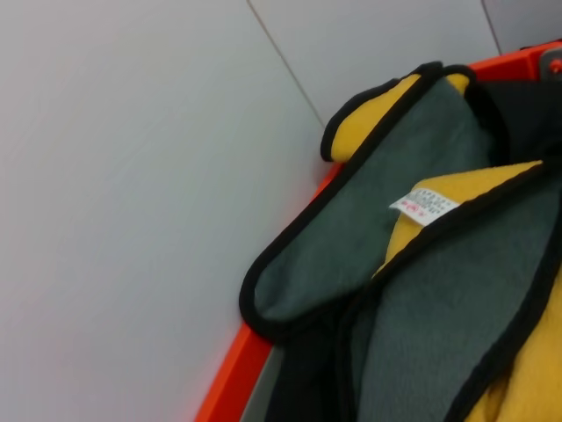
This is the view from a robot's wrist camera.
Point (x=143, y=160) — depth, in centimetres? 26.4 cm.
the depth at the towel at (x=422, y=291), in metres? 0.261 m.
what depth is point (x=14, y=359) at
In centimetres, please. 21.5 cm.
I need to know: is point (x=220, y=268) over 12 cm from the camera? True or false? True.
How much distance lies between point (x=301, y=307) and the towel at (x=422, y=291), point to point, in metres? 0.073 m.
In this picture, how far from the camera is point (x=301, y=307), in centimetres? 30.5 cm.
